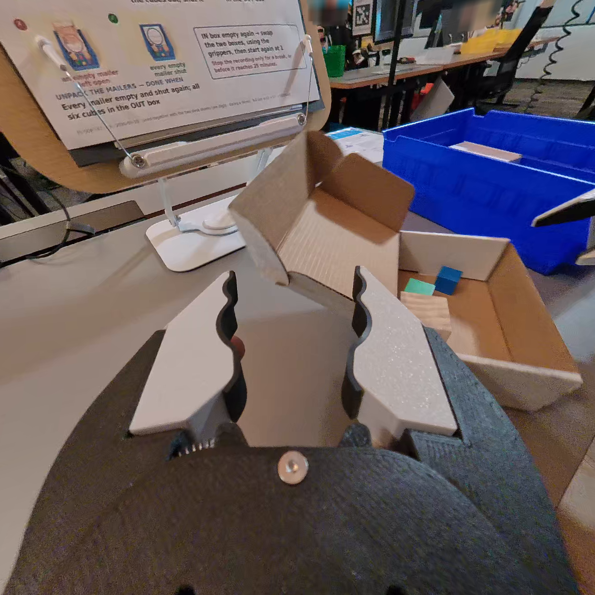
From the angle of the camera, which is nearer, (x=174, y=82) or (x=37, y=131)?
(x=37, y=131)

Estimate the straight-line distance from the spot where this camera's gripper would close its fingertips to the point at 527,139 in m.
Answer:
0.491

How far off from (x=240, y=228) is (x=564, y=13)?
778.4 centimetres

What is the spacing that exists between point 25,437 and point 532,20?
4.168m

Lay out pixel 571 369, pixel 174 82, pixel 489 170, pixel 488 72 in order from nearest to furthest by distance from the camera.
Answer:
pixel 571 369 → pixel 174 82 → pixel 489 170 → pixel 488 72

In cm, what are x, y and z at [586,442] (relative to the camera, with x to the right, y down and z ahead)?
(19.9, 10.0, 17.2)

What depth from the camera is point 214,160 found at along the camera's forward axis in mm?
276

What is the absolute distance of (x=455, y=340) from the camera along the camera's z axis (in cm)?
23.3

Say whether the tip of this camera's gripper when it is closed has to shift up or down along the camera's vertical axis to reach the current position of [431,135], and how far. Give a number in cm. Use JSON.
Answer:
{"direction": "up", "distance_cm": 26.5}

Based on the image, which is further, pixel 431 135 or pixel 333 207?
pixel 431 135

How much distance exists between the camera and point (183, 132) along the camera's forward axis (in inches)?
9.68

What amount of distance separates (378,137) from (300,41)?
0.494m

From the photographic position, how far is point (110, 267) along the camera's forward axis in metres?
0.355

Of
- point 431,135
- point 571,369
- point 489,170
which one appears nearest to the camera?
point 571,369

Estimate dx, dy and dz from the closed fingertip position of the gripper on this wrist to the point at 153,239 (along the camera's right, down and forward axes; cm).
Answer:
(-22.8, -7.8, 24.2)

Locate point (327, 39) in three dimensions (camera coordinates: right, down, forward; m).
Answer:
(0.315, -2.686, 2.599)

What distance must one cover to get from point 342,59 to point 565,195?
2857mm

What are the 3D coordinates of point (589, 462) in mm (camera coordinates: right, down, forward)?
(200, 113, 171)

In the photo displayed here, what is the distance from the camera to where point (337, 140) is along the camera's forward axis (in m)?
0.718

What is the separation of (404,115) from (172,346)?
3751mm

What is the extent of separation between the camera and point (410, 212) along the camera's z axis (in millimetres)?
409

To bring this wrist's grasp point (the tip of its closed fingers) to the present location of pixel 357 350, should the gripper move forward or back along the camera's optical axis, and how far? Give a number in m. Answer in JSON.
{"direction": "back", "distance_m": 0.070}

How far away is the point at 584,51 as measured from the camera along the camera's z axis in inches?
167.38

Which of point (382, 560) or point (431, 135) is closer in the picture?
point (382, 560)

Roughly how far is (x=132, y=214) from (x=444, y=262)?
20.75 inches

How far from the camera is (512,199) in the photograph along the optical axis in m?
0.275

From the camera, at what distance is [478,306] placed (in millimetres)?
259
